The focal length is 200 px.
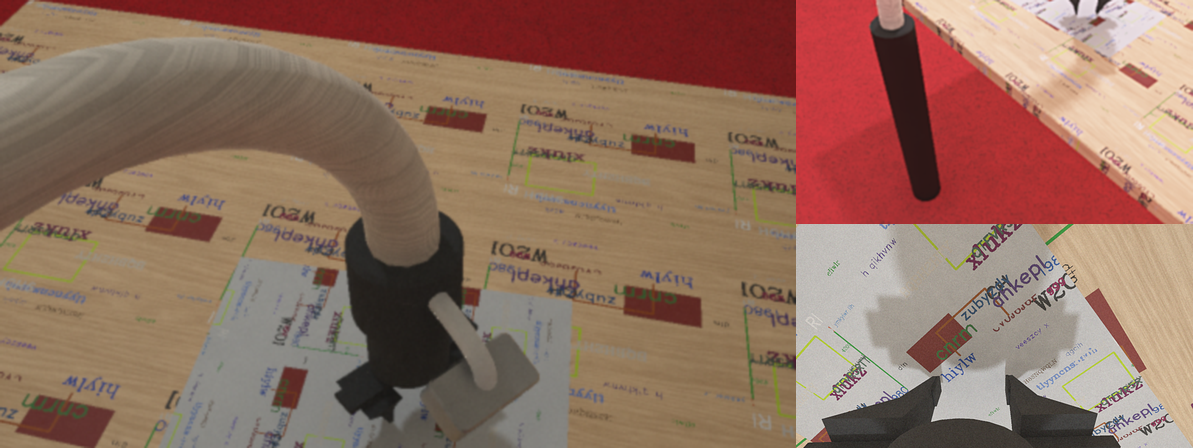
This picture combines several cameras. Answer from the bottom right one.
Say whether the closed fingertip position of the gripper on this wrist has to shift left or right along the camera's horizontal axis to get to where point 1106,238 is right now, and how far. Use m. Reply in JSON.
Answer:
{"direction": "right", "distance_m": 0.069}

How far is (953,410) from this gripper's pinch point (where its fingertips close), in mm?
30

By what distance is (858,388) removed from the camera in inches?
5.27

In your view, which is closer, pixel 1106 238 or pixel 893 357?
pixel 1106 238

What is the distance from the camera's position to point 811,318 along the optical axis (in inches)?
4.58

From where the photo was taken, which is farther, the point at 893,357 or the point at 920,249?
the point at 893,357

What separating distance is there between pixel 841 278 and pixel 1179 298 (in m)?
0.185

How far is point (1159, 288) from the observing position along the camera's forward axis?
111mm

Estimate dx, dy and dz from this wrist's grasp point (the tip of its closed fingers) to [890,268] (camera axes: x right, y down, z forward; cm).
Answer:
(-4.1, -6.5, -2.1)

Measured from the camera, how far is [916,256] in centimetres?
10.4

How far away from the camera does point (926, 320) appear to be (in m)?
0.117

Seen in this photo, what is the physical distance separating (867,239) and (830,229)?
1.7 centimetres

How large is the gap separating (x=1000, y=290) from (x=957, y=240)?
0.109 feet

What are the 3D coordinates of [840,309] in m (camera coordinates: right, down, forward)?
(-0.086, -0.015, 0.114)

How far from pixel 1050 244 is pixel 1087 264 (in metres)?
0.023

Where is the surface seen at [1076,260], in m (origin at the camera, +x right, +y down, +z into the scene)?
(0.042, -0.039, 0.106)

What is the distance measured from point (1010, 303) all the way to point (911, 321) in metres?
0.058

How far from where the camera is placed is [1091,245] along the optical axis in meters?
0.103

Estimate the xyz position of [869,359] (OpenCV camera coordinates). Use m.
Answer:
(-0.078, 0.015, 0.126)

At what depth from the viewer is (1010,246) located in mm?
103

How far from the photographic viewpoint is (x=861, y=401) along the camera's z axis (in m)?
0.138

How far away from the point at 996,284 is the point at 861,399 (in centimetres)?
11.9

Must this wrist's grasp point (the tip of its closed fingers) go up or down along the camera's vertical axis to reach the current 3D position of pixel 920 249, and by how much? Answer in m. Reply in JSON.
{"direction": "up", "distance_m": 0.074}

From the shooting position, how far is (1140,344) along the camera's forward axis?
0.405 ft
